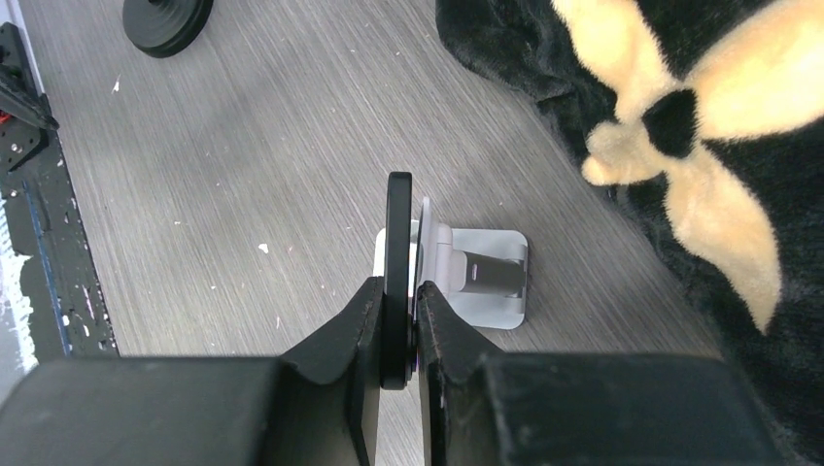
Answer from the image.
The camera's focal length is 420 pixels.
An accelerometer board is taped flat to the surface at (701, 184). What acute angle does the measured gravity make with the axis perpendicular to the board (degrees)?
78 deg.
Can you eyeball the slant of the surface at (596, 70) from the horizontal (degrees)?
82 deg.
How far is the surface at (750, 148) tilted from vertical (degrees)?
34 deg.
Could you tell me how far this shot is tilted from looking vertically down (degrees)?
21 deg.
